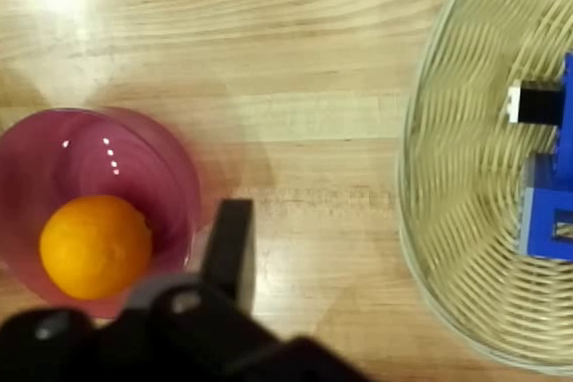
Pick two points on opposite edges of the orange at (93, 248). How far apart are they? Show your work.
Real size ≈ 5.5 cm
Edges: (51, 280), (141, 213)
Size in the image = √((141 - 51)² + (280 - 213)²) = 112 px
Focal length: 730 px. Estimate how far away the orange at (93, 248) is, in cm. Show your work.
Distance from the camera = focal length × real size / size in the image = 730 × 5.5 / 112 = 35.8 cm
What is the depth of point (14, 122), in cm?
43.0
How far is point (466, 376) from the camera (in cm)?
41.3
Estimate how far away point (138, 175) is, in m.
0.414
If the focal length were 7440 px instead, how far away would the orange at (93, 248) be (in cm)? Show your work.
Distance from the camera = focal length × real size / size in the image = 7440 × 5.5 / 112 = 365.4 cm
